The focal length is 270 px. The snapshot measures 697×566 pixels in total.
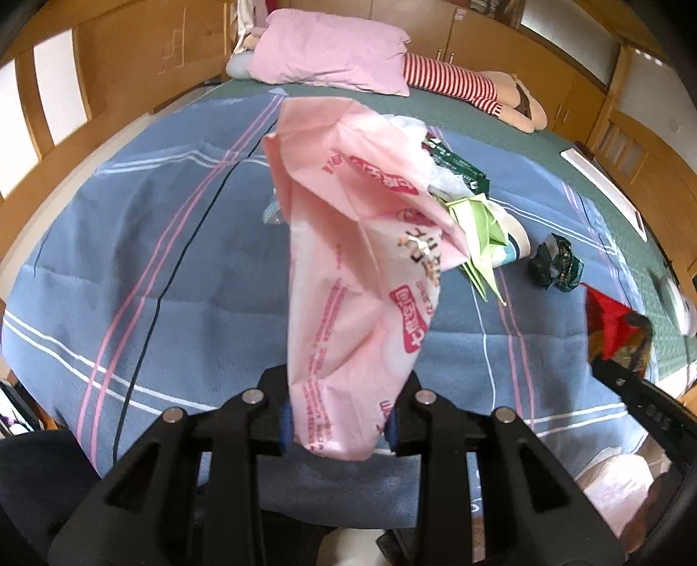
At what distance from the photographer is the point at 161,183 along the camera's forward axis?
28.8cm

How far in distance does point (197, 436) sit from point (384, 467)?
0.431 ft

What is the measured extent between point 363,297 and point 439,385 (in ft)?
0.469

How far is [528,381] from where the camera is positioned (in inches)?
7.17

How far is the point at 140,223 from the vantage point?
9.60 inches

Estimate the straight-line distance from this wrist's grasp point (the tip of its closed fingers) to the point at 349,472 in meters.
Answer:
0.089

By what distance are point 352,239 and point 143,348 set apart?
19.8cm

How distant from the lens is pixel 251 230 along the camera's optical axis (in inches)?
9.99

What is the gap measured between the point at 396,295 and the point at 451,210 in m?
0.155

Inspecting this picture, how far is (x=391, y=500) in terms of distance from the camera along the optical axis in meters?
0.129

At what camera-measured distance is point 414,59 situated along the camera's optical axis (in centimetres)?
70.2

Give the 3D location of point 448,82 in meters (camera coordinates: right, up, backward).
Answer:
(0.412, 0.732, -0.726)

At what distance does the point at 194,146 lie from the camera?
1.078ft

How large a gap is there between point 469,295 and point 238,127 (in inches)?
17.68

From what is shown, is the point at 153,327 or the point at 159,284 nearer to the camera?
the point at 153,327

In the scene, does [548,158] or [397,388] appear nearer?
[397,388]

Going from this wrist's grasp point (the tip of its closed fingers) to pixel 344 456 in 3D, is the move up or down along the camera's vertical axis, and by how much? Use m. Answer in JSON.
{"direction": "down", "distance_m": 0.024}

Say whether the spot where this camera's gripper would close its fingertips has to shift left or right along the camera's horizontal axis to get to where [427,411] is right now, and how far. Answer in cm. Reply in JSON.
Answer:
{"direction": "right", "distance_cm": 2.7}

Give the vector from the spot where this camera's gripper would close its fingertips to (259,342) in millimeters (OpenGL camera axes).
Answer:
(-57, -11, -57)

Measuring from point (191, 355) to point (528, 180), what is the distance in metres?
0.622

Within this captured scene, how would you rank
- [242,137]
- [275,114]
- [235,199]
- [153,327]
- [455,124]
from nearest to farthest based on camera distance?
[153,327] → [235,199] → [242,137] → [275,114] → [455,124]

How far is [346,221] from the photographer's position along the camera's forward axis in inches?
3.06

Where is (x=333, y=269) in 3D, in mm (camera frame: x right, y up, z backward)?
(-1, 3, -80)

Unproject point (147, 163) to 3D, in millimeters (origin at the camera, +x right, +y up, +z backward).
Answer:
(-310, 191, -322)

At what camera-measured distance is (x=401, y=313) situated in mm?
76

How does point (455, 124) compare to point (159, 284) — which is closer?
point (159, 284)

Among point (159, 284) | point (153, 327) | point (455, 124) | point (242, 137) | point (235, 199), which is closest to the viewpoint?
point (153, 327)
